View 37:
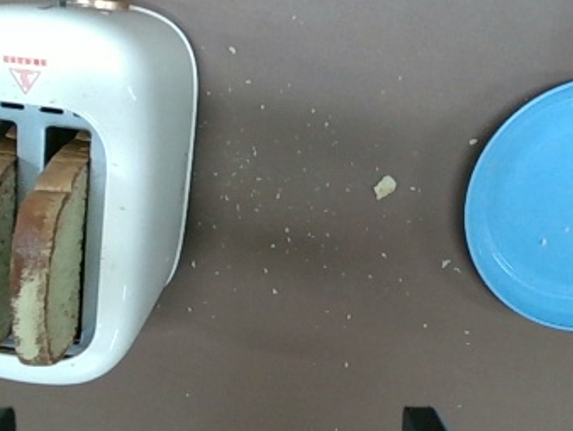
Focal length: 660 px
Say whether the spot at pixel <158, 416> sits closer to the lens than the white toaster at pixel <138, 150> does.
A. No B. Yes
A. No
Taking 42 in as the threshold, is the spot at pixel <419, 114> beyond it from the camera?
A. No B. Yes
A. No
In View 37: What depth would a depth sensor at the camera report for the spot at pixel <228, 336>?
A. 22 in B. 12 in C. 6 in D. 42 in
A. 22 in
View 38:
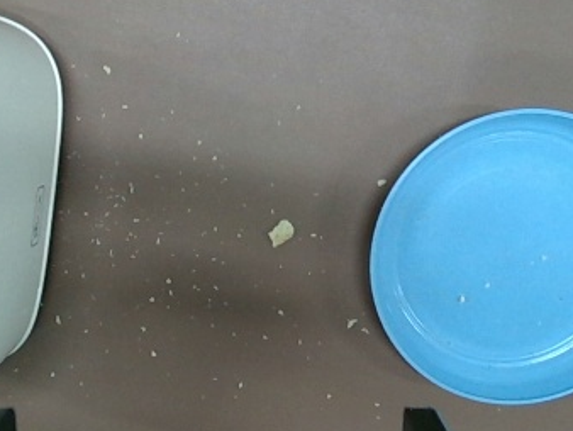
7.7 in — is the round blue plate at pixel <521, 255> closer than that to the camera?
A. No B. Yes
A. No
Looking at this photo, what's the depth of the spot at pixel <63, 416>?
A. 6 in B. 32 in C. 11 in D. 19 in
D. 19 in
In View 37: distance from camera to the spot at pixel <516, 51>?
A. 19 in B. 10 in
A. 19 in
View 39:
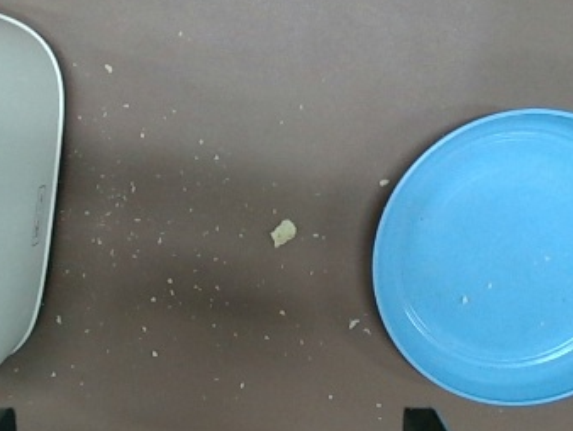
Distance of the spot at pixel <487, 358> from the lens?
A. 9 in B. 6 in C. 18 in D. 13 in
C. 18 in
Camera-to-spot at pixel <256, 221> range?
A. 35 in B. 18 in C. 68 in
B. 18 in
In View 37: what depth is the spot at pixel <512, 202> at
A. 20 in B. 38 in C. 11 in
A. 20 in
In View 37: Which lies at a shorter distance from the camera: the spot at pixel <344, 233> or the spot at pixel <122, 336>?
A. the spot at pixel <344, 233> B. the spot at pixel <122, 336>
B. the spot at pixel <122, 336>
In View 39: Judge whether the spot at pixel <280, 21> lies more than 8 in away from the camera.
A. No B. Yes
B. Yes
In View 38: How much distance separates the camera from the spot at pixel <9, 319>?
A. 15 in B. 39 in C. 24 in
A. 15 in
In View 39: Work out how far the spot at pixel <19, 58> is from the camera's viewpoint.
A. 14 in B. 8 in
A. 14 in
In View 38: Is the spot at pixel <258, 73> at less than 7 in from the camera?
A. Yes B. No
B. No
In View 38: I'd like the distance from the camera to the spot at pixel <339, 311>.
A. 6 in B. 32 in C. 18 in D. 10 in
C. 18 in
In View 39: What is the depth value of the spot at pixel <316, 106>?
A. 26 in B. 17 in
B. 17 in
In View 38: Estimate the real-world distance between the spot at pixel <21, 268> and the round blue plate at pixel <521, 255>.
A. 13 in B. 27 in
A. 13 in
